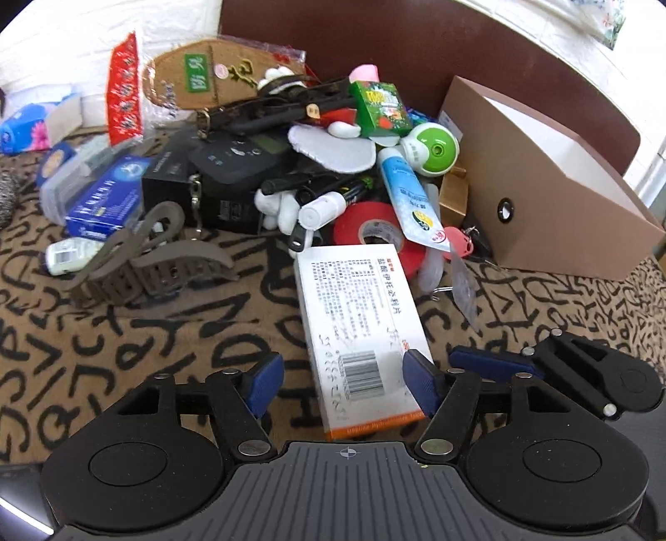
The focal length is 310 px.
Say how far the brown cardboard container at (541, 183) is from the green-and-white ball at (433, 150). -> Somewhere around 125 millimeters.
Say how far the green box at (378, 108) is from point (348, 267). -> Somewhere around 195 millimeters.
Say how far the blue box at (104, 204) is from the patterned cloth at (124, 341). -> Somewhere around 112 millimeters.
Say how far the red tape roll at (374, 229) is from point (384, 355). -> Somewhere around 111 millimeters.
Say how far point (248, 101) is from the blue tube at (408, 199). -> Somewhere around 155 millimeters.
